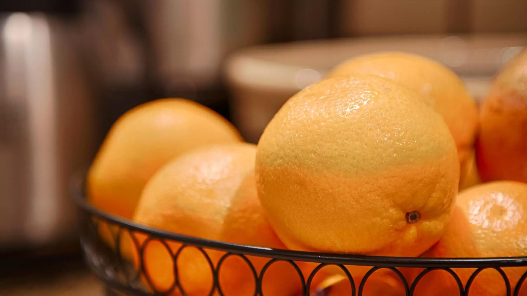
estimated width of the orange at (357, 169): 3.1 inches
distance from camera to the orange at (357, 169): 11.3 inches
